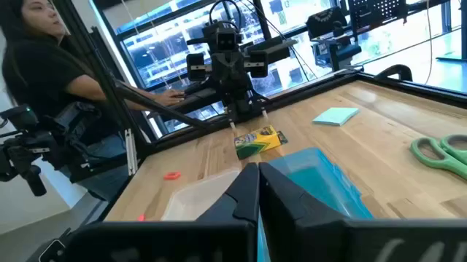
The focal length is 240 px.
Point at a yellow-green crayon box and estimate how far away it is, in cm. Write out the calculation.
Location: (261, 140)
Endpoints: (236, 149), (277, 134)
Span in pixels = √((277 − 236)² + (149 − 134)²) = 44 px
True span ≈ 9.9 cm
Distance = focal length × true span / span in pixels = 240 × 9.9 / 44 = 54.0 cm
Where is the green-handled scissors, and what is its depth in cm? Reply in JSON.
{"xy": [451, 161], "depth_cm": 30.8}
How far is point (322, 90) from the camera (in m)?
0.765
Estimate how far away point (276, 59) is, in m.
0.576
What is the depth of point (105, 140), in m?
0.842
